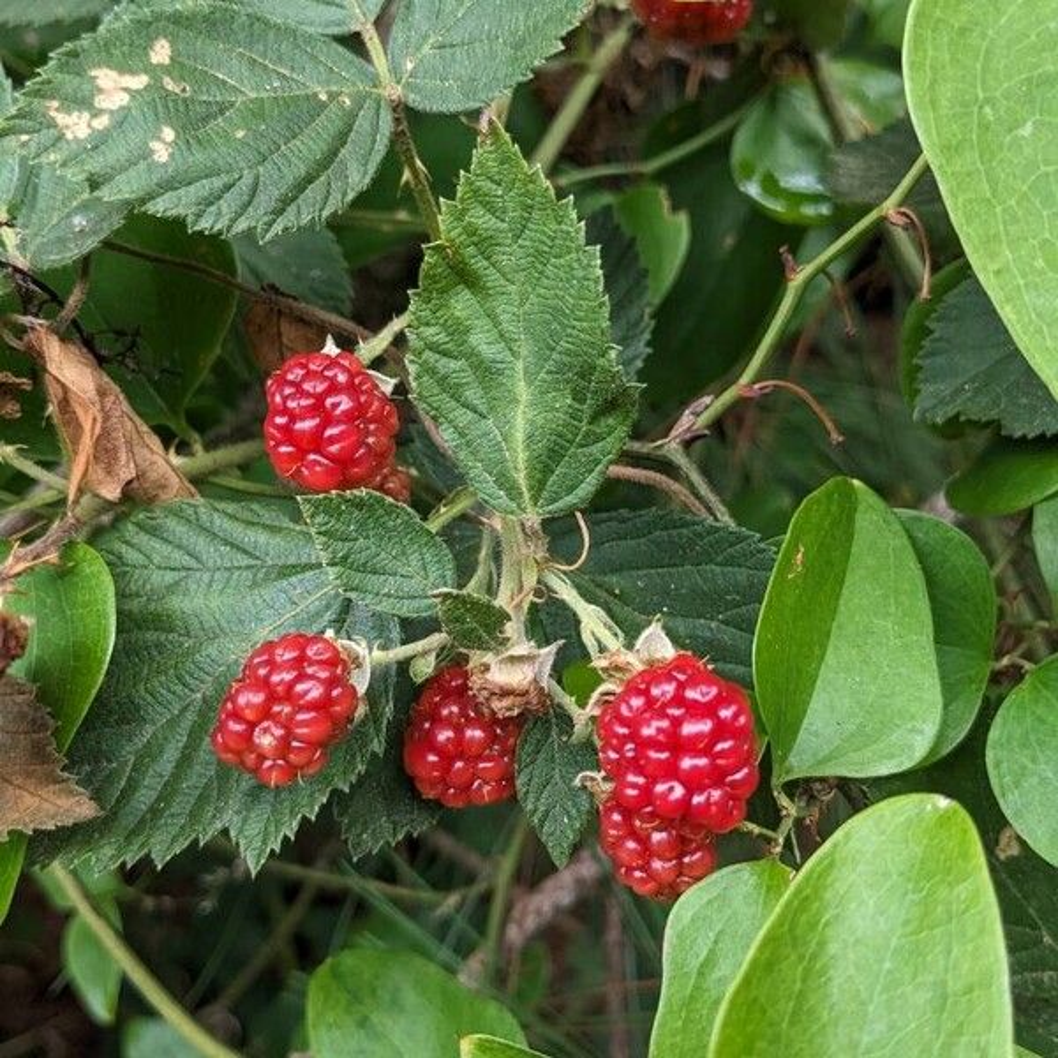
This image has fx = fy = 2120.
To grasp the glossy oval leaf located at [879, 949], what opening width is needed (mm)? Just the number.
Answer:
34
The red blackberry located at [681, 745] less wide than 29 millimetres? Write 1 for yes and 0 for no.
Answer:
1
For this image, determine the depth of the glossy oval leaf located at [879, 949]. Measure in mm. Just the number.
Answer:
214
